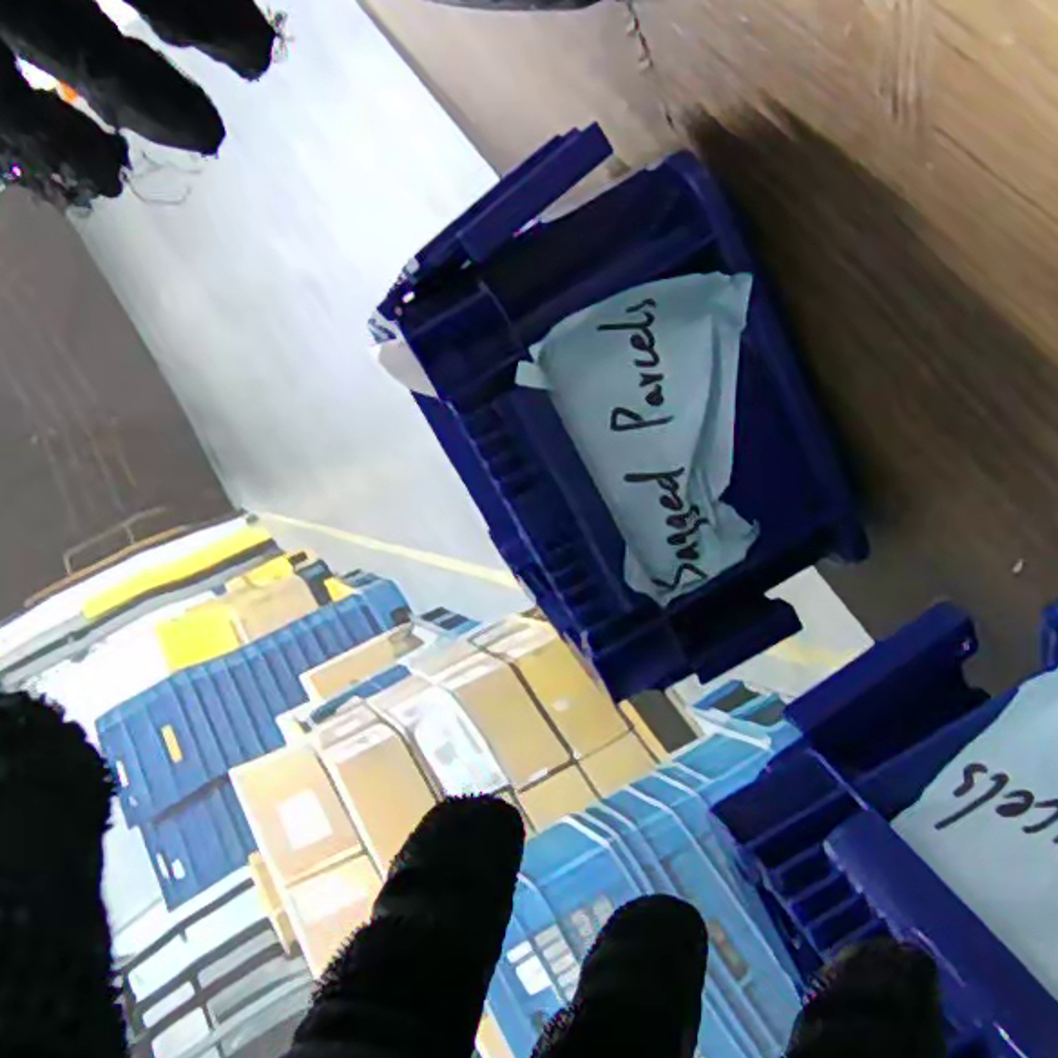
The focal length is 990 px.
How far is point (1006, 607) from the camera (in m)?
0.381
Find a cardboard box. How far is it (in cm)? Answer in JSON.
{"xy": [290, 803], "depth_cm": 61.5}
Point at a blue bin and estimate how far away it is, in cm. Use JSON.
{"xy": [508, 269], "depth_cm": 39.7}
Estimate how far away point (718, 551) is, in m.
0.433
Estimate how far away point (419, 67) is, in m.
0.853
